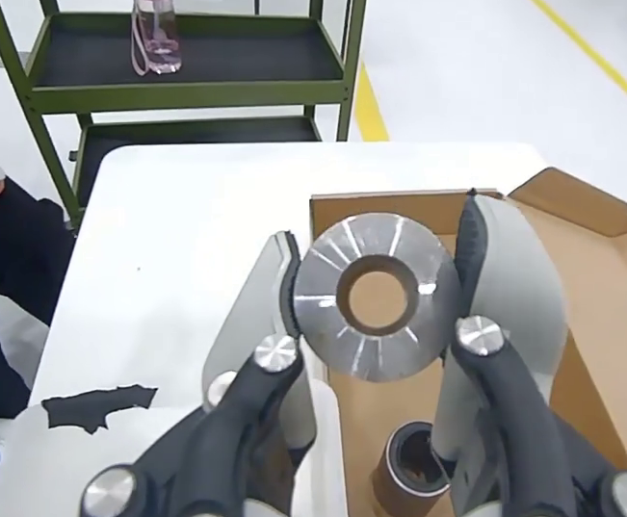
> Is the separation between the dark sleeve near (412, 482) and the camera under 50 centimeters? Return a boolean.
True
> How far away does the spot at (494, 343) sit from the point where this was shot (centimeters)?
8.3
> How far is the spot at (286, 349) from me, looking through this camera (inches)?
3.6
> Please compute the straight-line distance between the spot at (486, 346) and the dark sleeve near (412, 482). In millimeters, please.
253
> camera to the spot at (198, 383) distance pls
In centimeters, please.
42.4
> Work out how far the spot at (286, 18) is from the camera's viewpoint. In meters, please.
1.195
